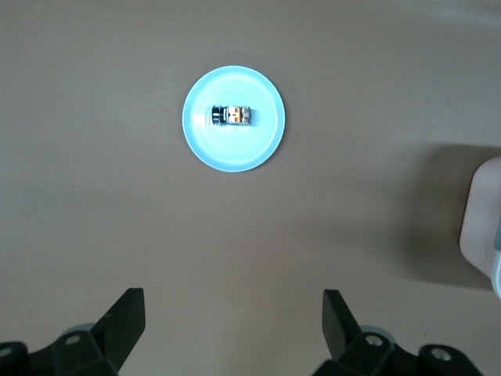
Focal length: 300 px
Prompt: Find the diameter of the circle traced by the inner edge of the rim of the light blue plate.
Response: 17.0cm

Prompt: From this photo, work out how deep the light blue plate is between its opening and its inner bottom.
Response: 1.0cm

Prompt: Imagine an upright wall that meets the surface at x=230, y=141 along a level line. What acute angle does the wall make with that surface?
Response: 89 degrees

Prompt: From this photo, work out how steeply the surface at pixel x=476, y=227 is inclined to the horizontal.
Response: 81 degrees

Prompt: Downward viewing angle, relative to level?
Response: 80 degrees

